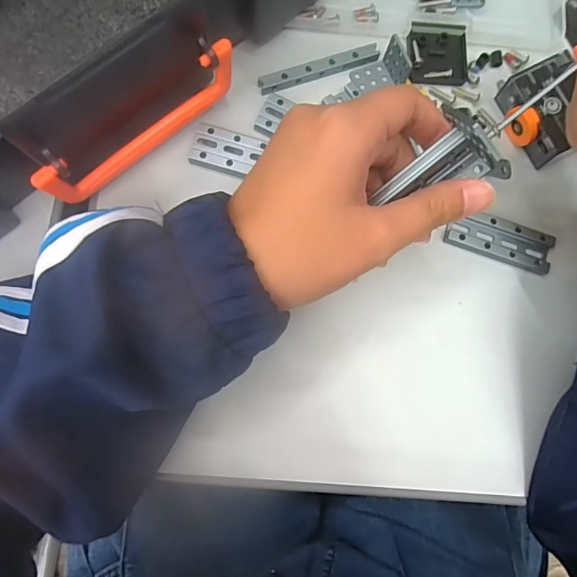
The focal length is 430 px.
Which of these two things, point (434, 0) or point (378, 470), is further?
point (434, 0)

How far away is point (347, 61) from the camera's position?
10.77 inches

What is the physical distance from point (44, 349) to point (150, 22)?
147 millimetres

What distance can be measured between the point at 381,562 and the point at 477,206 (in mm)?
324

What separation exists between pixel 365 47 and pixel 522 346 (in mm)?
207

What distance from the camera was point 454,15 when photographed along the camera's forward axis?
0.283m

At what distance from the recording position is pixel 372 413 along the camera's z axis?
9.73 inches

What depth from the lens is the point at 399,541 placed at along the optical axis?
0.375 meters

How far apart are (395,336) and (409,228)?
0.094 m

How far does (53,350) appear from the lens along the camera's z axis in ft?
0.479

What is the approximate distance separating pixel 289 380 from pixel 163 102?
178 mm

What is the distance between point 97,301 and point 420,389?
183mm

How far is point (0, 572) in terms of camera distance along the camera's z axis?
179mm

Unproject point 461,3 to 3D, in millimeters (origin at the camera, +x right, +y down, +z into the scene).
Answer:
(113, -187, 284)

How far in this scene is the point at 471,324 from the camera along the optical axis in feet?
0.843

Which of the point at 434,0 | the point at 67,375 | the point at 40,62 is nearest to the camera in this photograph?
the point at 67,375

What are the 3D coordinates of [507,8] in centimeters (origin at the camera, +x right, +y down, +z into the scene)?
(14.8, -18.9, 29.3)

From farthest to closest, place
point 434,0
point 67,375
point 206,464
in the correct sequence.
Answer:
point 434,0
point 206,464
point 67,375

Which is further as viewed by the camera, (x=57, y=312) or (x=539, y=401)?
(x=539, y=401)

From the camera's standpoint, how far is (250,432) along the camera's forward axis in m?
0.233

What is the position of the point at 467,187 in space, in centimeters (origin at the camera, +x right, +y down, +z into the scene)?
(7.8, -4.4, 19.0)

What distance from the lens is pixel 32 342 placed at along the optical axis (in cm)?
14.7

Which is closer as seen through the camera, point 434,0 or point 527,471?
point 527,471
